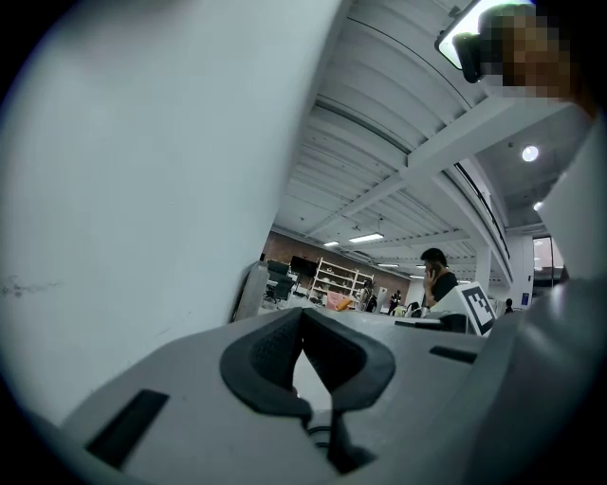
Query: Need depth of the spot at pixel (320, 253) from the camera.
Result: 17.2 ft
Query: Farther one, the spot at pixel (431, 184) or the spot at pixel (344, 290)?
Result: the spot at pixel (344, 290)
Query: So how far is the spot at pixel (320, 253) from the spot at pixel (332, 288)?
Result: 4.6 ft
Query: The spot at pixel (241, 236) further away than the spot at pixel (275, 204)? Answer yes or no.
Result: no
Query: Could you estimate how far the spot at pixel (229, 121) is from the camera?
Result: 0.6 ft
